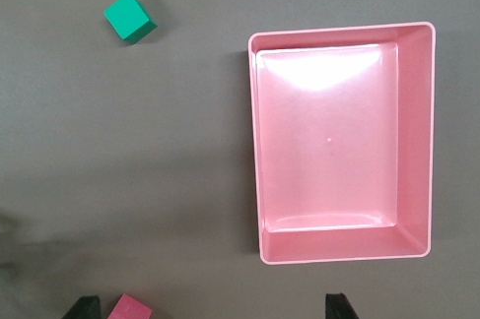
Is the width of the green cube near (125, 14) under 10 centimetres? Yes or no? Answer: Yes
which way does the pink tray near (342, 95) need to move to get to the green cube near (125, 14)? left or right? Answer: Left
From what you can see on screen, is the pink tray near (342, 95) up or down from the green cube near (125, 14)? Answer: Down
